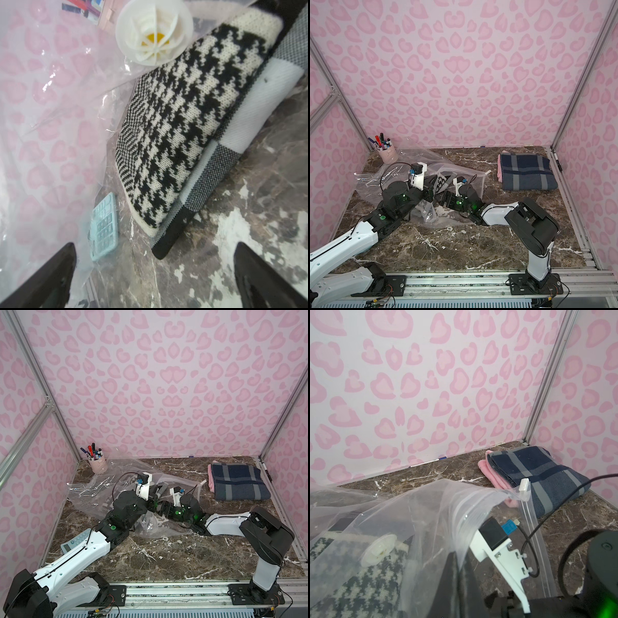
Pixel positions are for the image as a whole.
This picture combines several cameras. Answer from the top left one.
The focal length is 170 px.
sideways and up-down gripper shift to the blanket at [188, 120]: right by 1.3 in, up by 1.6 in
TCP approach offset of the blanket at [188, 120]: 3.9 in
